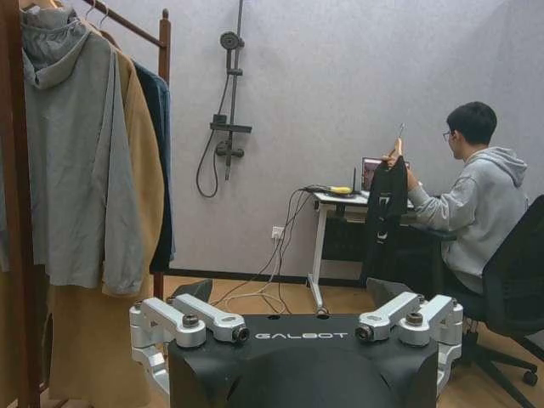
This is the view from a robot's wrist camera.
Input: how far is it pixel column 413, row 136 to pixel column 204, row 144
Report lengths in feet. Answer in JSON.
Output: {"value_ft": 4.9}
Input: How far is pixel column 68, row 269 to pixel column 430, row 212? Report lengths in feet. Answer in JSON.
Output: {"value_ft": 4.5}
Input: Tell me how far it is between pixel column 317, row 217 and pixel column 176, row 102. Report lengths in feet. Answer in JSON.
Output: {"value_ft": 4.1}
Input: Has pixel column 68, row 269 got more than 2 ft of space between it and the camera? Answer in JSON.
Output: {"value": true}
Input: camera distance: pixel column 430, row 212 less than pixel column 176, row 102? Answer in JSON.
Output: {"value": true}
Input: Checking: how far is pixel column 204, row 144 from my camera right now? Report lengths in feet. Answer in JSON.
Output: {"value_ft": 7.6}
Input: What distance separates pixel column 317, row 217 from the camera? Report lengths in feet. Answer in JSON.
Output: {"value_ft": 8.1}
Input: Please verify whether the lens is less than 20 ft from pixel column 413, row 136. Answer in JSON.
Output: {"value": true}
